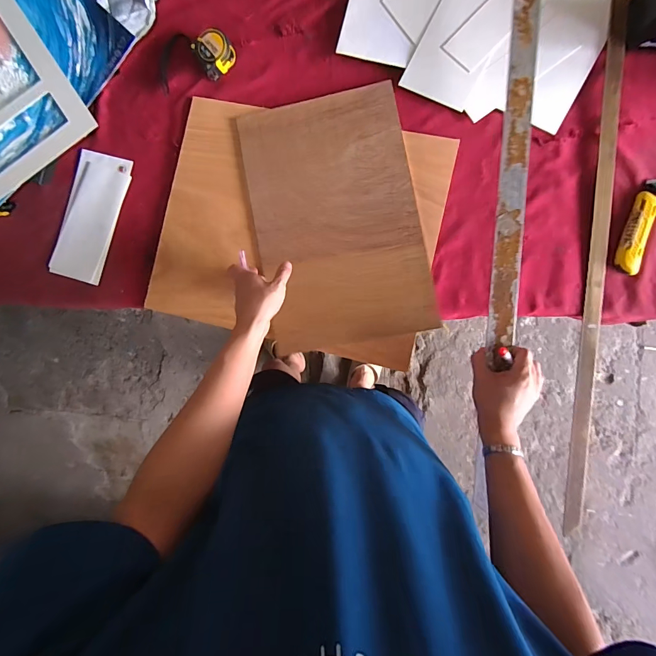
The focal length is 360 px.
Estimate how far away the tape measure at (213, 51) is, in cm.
64.5
